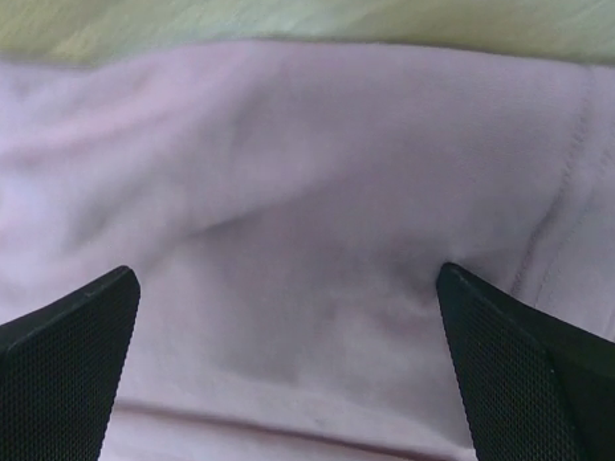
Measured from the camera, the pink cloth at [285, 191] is 157mm away.
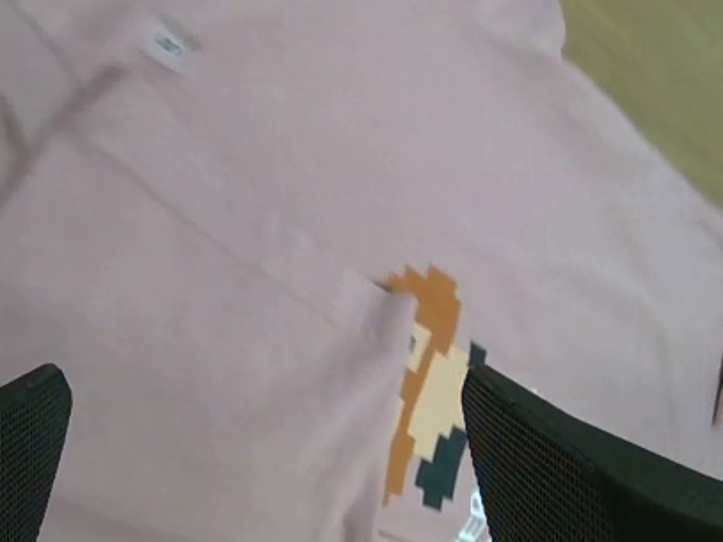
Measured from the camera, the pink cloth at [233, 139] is 260mm away.
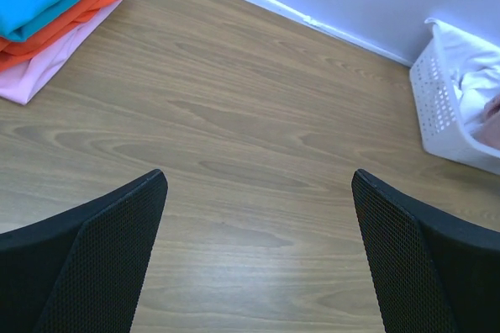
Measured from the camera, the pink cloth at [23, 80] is 330mm away.
